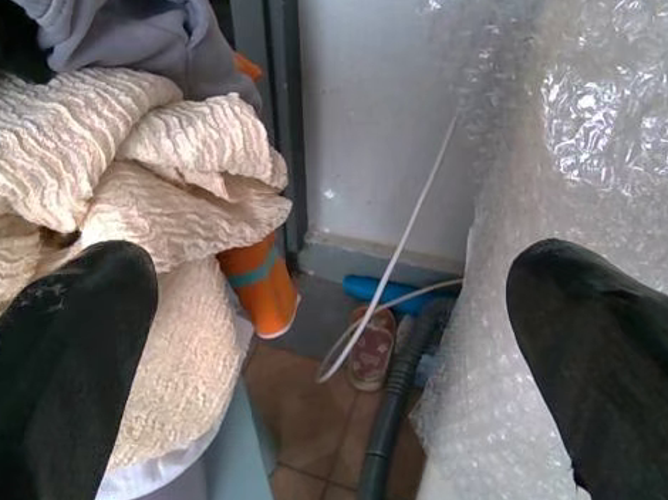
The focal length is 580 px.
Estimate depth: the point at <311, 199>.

It's roughly 35.6 in from the lens.

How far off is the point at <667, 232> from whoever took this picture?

About 6.6 in.

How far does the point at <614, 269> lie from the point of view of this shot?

It's roughly 3.5 in from the lens.

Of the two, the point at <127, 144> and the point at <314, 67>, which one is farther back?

I'd go with the point at <314, 67>.

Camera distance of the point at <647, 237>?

Around 6.8 in.

